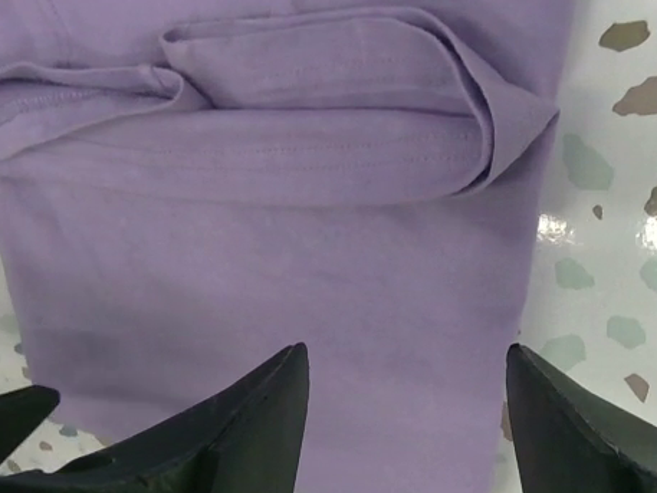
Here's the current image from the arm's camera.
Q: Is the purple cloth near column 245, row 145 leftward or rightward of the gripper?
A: left
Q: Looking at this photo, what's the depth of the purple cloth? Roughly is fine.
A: approx. 8 in
